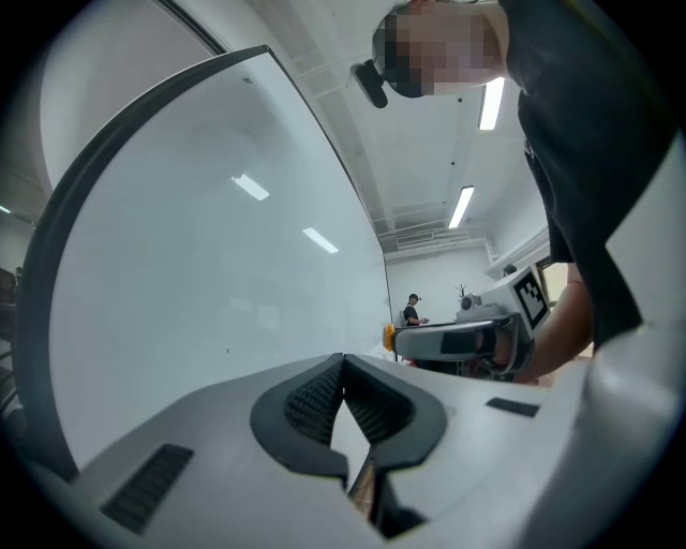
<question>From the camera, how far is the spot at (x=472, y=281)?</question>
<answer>~338.4 cm.</answer>
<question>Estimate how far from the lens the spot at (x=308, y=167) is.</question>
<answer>~27.2 cm.</answer>
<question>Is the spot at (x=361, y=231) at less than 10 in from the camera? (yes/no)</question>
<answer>No.</answer>
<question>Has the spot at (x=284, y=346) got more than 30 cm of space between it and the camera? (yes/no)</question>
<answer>No.</answer>
